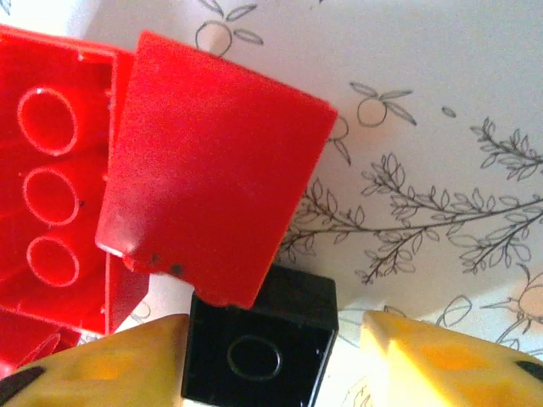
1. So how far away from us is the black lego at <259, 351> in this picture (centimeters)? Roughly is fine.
Its depth is about 8 cm.
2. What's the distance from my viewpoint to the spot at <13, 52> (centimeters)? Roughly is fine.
Looks like 6 cm.
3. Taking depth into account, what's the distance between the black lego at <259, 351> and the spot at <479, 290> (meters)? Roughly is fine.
Roughly 0.06 m in a straight line.
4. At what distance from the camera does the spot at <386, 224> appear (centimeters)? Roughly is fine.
Roughly 8 cm from the viewpoint.
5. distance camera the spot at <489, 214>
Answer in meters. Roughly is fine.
Around 0.08 m.
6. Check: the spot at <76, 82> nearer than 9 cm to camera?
Yep.
